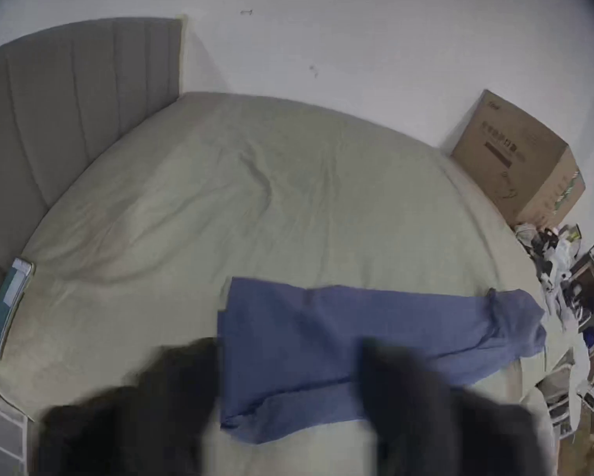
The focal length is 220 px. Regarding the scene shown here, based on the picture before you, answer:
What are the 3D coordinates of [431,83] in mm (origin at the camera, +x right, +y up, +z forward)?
(666, 764, 795)

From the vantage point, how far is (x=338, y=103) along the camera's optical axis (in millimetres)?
916

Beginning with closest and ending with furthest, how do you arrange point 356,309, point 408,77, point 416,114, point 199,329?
point 199,329 < point 356,309 < point 408,77 < point 416,114

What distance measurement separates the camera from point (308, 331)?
0.760 feet

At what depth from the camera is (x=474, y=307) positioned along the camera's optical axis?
1.033 ft

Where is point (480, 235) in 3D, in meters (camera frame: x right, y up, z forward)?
(0.538, 0.013, 0.510)

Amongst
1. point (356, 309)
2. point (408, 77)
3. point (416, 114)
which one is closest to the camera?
point (356, 309)

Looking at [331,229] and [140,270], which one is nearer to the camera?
[140,270]

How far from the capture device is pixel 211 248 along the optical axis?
0.28 m

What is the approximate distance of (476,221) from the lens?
56.5cm

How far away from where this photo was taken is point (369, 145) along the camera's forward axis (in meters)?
0.70

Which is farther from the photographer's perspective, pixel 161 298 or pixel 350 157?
pixel 350 157

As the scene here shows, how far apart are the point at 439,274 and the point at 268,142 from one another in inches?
19.19

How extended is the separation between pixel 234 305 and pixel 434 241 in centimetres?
41.2

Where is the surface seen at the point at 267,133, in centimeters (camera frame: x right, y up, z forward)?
(-7.9, 28.9, 56.9)

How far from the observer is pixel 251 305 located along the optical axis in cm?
24.0

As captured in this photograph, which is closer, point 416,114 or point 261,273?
point 261,273

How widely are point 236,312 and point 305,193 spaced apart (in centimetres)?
25.9

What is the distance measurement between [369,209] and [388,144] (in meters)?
0.51

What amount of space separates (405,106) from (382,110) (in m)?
0.12

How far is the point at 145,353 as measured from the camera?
0.18 meters

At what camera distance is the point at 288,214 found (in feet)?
1.19

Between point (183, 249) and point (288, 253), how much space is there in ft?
0.47
